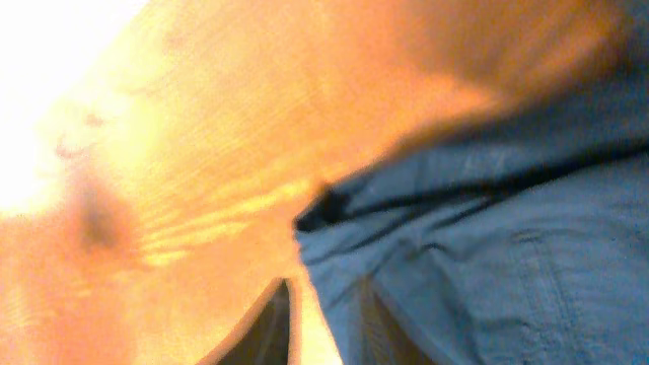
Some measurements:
Q: Project the fingertip-to-garment at x=490, y=228 vector onto the approach axis: how long is it? Answer in metres. Use a full sentence.
A: Ignoring sideways offset, the garment at x=490, y=228 is ahead of the fingertips along the gripper's axis by 0.080 m.
Q: Relative to where the hand is now, is the garment at x=490, y=228 left or right? Use a full sentence.
A: In this image, the garment at x=490, y=228 sits on the gripper's right.
